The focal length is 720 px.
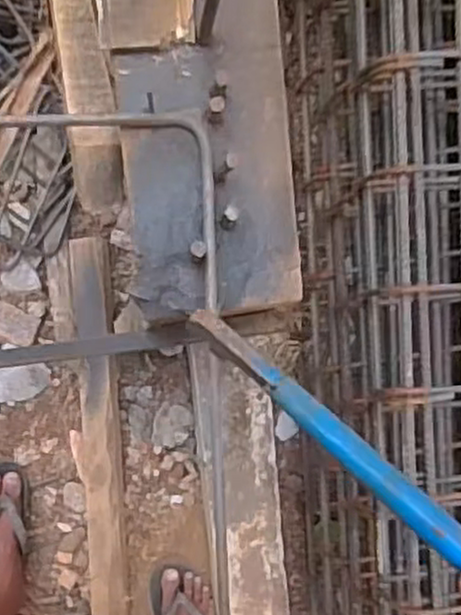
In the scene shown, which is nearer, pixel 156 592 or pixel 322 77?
pixel 322 77

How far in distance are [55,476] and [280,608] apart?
0.48 meters

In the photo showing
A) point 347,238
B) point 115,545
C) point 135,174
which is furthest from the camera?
point 115,545

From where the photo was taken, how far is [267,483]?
1.29m

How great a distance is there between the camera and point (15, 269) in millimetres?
1260

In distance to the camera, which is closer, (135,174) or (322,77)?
(135,174)

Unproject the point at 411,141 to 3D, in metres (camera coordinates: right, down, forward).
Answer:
(0.227, -0.204, 1.029)

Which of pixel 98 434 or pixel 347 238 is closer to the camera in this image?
pixel 347 238

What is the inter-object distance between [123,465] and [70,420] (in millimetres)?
128

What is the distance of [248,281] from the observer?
1.839 ft

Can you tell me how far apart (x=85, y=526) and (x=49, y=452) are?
152 mm

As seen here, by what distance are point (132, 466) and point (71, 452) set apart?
4.59 inches

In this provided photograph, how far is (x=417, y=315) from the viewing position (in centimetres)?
101.7

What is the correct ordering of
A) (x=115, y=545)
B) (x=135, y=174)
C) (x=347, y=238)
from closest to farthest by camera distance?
1. (x=135, y=174)
2. (x=347, y=238)
3. (x=115, y=545)

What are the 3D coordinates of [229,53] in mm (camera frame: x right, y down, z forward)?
(-5, -177, 564)

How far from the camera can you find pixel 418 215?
1019 millimetres

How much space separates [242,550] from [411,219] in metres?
0.63

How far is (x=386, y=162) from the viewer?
1057mm

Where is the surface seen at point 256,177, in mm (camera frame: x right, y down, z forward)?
(17, -91, 563)

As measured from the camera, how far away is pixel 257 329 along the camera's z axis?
62.7cm

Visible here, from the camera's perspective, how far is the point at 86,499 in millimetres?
1263

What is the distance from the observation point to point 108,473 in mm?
1249

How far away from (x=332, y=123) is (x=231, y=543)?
2.321 feet
